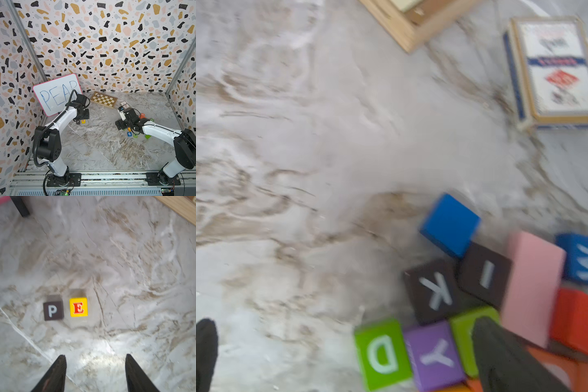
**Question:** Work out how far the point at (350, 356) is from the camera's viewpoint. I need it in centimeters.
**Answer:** 18.3 centimeters

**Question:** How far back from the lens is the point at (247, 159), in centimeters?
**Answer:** 19.6 centimeters

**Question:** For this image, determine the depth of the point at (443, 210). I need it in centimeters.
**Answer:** 19.9 centimeters

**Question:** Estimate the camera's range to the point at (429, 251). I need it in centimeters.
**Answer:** 20.7 centimeters

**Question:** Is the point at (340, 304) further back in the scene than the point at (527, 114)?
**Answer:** no

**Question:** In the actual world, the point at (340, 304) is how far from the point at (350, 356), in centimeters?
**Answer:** 3.0 centimeters

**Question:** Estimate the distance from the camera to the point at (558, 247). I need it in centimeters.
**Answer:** 20.8 centimeters

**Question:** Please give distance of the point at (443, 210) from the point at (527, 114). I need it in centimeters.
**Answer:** 9.8 centimeters

